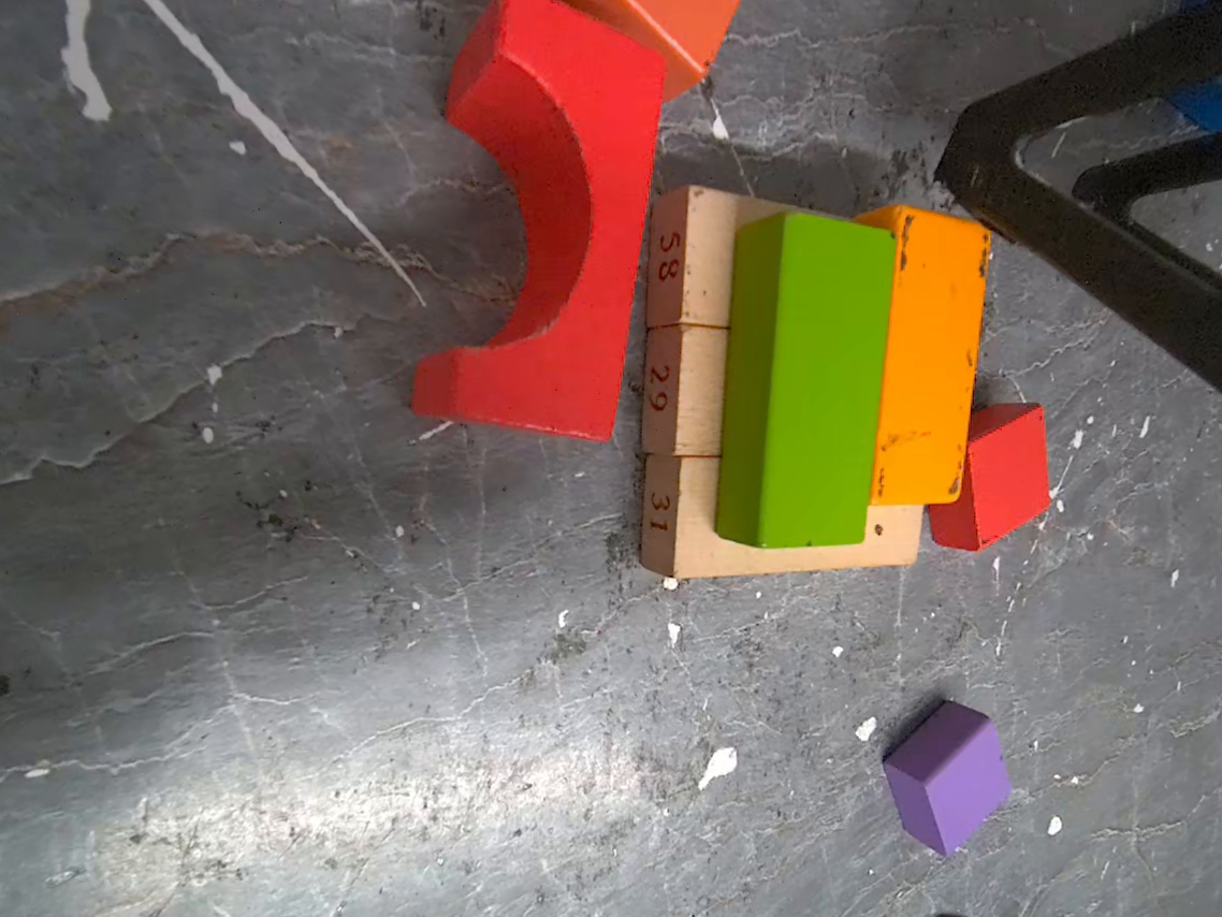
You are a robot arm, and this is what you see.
Q: To start with the rightmost of the two items in the image, which should the arm pick up, the red-orange block @ 558,88 or the green bar?
A: the green bar
Q: With pixel x increasing to the right, is the green bar's x-coordinate minus the image centre's x negative or positive?
A: positive
Q: Would the green bar need a longer hook than the purple cube @ 945,772 to pull it in to the camera?
A: no
Q: When the purple cube @ 945,772 is spotted after the red-orange block @ 558,88 during a straight side-to-side glance across the photo, toward which side, left or right, is the glance moving?
A: right
Q: If the purple cube @ 945,772 and the green bar swapped places, would the purple cube @ 945,772 look bigger to the camera afterward?
A: yes
Q: Which side of the frame, left or right, is free of the purple cube @ 945,772?
A: left
